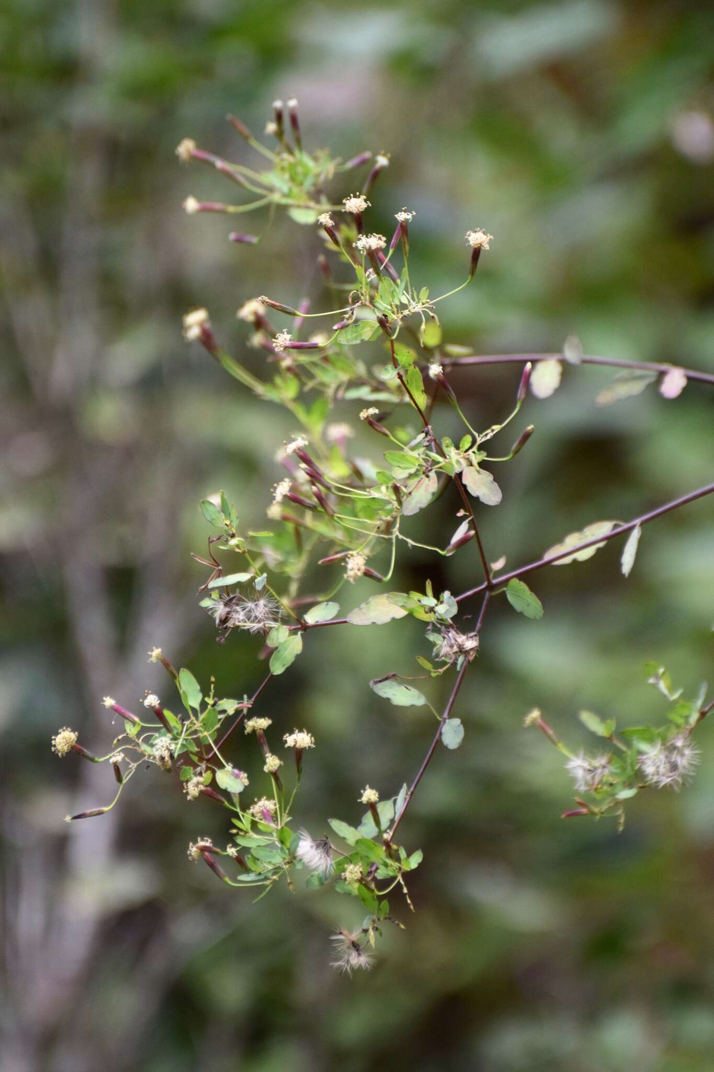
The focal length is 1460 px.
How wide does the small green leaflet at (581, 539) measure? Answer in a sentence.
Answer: The small green leaflet at (581, 539) measures 7 millimeters across.
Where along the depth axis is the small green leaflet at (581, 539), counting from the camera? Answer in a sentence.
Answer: The depth at the small green leaflet at (581, 539) is 379 millimeters.
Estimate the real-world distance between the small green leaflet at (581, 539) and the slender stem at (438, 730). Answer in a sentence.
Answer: Taking depth into account, the small green leaflet at (581, 539) and the slender stem at (438, 730) are 70 millimeters apart.
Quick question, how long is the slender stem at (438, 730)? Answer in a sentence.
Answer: The length of the slender stem at (438, 730) is about 63 millimeters.
